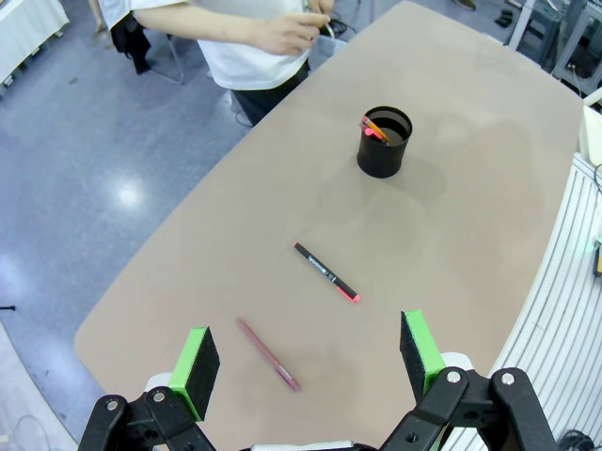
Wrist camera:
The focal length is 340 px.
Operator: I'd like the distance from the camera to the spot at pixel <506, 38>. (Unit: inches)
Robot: 83.2 inches
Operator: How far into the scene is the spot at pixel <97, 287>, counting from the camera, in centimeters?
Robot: 153.2 centimeters
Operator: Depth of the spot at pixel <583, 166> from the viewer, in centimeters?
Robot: 73.2 centimeters
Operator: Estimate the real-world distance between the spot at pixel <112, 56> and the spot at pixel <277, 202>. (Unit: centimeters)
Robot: 265.0 centimeters
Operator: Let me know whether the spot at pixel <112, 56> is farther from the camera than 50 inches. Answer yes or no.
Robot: yes
